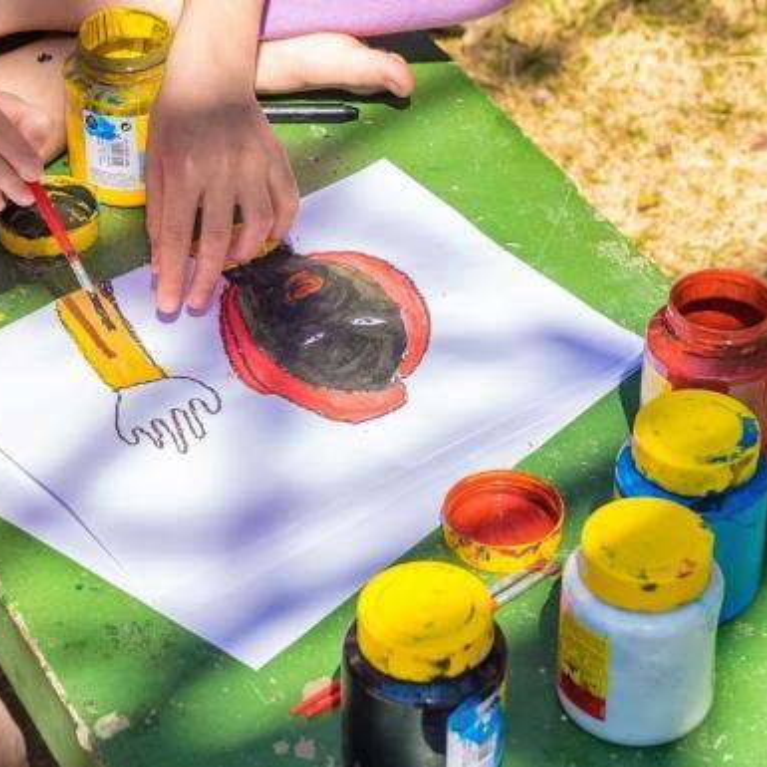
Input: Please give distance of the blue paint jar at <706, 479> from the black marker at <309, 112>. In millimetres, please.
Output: Approx. 506 mm.
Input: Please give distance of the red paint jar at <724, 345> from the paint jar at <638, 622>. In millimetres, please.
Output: Approx. 178 mm.
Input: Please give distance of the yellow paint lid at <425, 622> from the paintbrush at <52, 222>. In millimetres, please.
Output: Approx. 449 mm.
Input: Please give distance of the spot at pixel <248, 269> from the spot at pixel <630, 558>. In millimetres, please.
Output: Approx. 411 mm.
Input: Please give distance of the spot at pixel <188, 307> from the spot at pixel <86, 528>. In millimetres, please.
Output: Approx. 186 mm.
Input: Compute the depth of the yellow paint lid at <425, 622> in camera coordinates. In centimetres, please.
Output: Approx. 125.7 cm.
